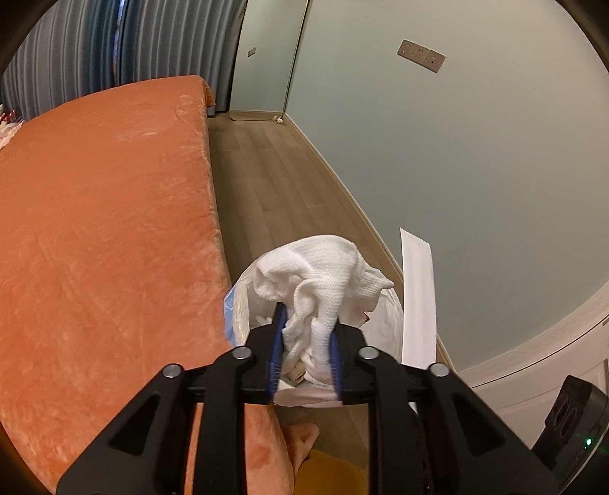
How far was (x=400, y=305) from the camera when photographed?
14.02 inches

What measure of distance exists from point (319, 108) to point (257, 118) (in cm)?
67.5

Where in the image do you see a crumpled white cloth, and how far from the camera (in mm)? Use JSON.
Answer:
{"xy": [324, 278], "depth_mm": 95}

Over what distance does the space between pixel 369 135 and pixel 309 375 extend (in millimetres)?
1194

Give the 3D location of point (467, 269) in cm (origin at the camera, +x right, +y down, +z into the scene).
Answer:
(61.7, 8.2, 73.6)

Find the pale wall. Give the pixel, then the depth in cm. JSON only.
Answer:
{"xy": [457, 152], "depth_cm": 68.4}

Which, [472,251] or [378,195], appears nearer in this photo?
[472,251]

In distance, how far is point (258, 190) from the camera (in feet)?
4.011

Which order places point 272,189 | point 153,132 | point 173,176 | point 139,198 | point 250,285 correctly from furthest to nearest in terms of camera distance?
point 272,189, point 153,132, point 173,176, point 139,198, point 250,285

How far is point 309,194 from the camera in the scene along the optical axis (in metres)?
1.319

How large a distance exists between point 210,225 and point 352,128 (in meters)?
1.069

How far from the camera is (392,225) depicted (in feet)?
3.492

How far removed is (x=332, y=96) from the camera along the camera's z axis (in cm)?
124.2

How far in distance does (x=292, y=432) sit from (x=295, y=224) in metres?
0.918

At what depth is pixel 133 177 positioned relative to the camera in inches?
16.26

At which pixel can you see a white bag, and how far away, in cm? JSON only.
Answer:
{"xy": [385, 328], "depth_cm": 35.5}

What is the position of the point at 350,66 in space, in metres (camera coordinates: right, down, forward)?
(0.259, -1.039, 1.033)

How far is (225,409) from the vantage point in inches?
2.10

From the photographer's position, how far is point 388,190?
1.049m

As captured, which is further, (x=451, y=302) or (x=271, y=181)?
(x=271, y=181)
